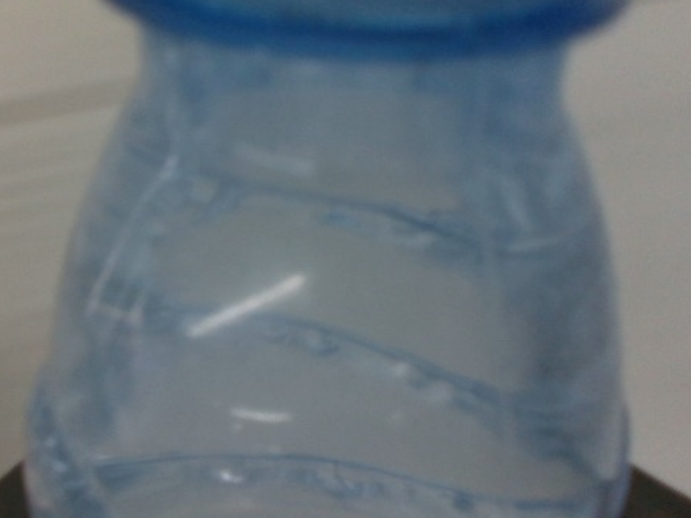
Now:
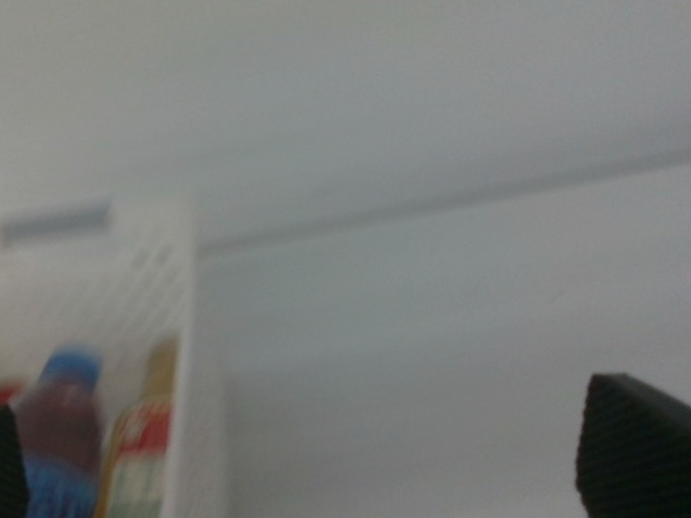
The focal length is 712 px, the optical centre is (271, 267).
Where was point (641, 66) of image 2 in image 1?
out of view
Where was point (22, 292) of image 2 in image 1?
out of view
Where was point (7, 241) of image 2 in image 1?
out of view
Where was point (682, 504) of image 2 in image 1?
on the gripper
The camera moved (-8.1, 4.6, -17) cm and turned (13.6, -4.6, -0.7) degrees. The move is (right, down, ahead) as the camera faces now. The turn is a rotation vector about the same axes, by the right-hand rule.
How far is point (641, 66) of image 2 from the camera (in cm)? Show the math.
Match in image 1: out of view, so can't triangulate
Estimated depth ~ 59.6 cm
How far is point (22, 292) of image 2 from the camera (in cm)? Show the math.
Match in image 1: out of view, so can't triangulate
Estimated depth ~ 47.7 cm
